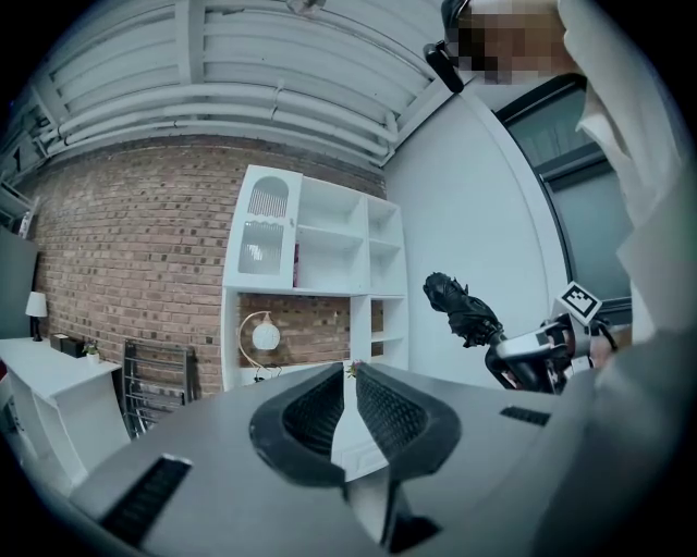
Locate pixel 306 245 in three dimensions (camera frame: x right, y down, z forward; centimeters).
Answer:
(-26.2, -22.1, 101.7)

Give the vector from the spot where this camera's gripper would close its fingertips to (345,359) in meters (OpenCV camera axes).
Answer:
(-0.023, 0.531, 1.028)

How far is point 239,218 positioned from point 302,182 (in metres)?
0.427

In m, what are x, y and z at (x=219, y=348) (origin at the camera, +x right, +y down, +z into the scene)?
(-0.775, 0.416, 0.805)

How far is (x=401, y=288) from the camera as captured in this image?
1054 mm

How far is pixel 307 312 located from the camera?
3.521 ft

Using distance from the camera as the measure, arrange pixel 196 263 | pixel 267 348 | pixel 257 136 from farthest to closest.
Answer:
1. pixel 257 136
2. pixel 196 263
3. pixel 267 348

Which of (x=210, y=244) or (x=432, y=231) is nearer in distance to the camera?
(x=210, y=244)

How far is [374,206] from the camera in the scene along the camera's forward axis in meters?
1.100

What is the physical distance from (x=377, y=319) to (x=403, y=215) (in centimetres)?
91.7

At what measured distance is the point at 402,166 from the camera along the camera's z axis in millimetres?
1361

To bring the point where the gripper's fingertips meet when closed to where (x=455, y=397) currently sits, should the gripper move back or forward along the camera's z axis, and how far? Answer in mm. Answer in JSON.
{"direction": "back", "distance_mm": 56}

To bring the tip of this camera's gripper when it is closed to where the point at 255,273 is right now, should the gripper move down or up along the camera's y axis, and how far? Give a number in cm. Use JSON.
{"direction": "up", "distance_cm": 8.2}

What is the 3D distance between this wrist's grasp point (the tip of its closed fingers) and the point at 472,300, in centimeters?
27.7

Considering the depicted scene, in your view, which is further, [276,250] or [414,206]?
[414,206]

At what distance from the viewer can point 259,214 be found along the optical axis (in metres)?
0.712

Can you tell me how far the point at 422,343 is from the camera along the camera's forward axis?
3.566 ft

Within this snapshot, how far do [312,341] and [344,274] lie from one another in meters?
0.506

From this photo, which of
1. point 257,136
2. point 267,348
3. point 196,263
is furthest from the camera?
point 257,136

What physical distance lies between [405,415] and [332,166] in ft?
5.628

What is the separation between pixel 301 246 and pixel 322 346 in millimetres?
692

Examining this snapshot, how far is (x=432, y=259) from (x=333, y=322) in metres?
0.827

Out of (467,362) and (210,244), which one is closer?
(467,362)

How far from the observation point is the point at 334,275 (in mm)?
1108

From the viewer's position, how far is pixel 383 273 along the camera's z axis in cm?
121.0

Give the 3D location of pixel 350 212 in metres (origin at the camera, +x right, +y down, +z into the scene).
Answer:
(0.017, -0.497, 1.161)

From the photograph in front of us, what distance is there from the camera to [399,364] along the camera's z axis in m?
1.018
